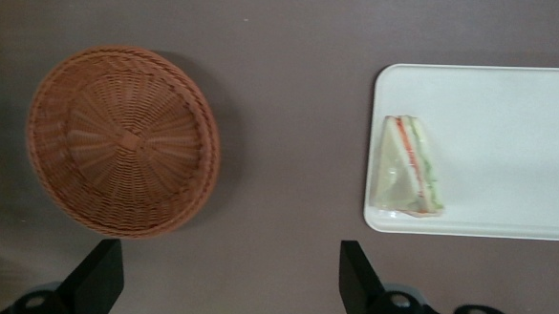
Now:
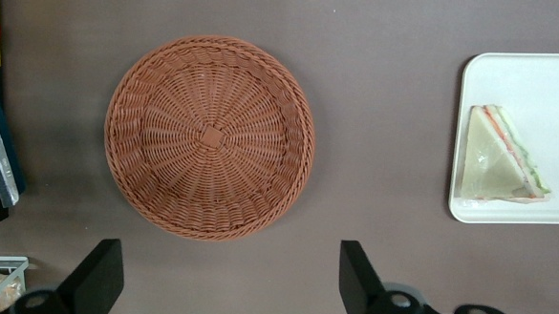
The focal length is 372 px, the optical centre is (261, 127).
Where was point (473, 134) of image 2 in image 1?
[385, 144]
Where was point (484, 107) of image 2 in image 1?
[399, 118]
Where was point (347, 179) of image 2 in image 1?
[263, 184]
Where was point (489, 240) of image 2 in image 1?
[406, 249]
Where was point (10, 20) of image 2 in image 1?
out of view
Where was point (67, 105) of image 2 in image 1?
[0, 106]
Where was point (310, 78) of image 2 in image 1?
[224, 86]
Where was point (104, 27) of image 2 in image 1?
[30, 34]
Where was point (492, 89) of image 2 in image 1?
[406, 100]
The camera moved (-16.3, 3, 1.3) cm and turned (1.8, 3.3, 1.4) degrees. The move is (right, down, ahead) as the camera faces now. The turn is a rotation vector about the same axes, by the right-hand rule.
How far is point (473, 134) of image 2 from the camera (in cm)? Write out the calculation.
Match in image 1: (385, 144)
Lens distortion: small
With the camera's turn undone = (385, 144) rotated by (-1.8, -3.3, -1.4) degrees = (362, 153)
Disparity in x = 362 - 473 = -111 px
Pixels from centre = 362 - 261 = 101 px
Depth = (focal length × move right - pixels from centre × move ahead) / disparity = (372 × (-16.3) - 101 × 1.3) / (-111) = (-6063.6 - 131.3) / (-111) = -6194.9 / (-111) = 55.8 cm
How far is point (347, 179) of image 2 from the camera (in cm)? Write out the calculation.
Match in image 1: (263, 184)
Lens distortion: small
With the camera's turn undone = (263, 184) rotated by (-1.8, -3.3, -1.4) degrees = (243, 196)
Disparity in x = 243 - 347 = -104 px
Pixels from centre = 243 - 261 = -18 px
Depth = (focal length × move right - pixels from centre × move ahead) / disparity = (372 × (-16.3) - (-18) × 1.3) / (-104) = (-6063.6 - (-23.4)) / (-104) = -6040.2 / (-104) = 58.1 cm
